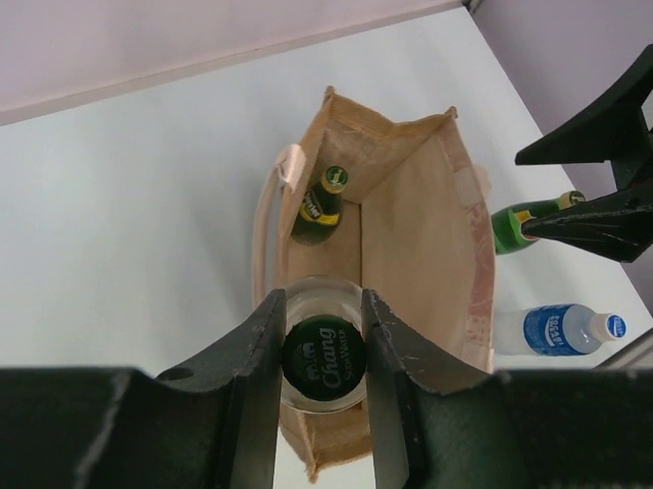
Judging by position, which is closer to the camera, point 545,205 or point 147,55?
point 545,205

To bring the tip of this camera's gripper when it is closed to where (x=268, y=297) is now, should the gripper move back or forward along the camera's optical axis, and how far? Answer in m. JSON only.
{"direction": "back", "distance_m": 0.019}

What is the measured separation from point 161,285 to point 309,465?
0.342 meters

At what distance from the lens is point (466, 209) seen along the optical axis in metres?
0.423

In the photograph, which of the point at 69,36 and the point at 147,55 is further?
the point at 147,55

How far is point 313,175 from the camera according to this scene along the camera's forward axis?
473 millimetres

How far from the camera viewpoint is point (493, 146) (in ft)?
2.360

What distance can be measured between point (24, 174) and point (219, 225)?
0.267 meters

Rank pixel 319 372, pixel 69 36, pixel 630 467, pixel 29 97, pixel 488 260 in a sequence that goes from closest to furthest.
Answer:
pixel 630 467, pixel 319 372, pixel 488 260, pixel 69 36, pixel 29 97

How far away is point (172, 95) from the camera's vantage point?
0.611 metres

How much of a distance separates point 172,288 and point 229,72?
0.358 metres

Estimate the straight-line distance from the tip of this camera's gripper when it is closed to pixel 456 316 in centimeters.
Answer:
30.9

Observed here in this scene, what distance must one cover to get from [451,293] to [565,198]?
0.212m

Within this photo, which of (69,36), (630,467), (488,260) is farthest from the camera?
(69,36)

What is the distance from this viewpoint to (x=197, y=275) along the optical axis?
551 millimetres

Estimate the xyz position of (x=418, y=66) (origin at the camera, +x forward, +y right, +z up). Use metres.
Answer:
(0.727, 0.163, 0.333)

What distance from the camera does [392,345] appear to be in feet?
0.292

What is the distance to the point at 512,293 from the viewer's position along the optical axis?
653mm

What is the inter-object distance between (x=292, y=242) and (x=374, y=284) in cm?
13.5

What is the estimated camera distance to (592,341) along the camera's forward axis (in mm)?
457

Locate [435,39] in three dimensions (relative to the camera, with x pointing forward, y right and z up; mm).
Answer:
(753, 200, 398)

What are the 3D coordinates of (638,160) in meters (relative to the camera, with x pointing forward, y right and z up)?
(0.306, 0.239, 0.068)

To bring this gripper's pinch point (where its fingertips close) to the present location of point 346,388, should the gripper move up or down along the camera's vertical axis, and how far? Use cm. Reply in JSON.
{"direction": "down", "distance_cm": 2.5}

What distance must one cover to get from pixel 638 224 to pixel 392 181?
0.276 m

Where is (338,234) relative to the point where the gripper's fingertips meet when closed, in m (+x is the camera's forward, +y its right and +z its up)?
(0.457, 0.014, 0.037)

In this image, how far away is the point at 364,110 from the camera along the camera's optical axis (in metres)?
0.382

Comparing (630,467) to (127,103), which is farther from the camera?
(127,103)
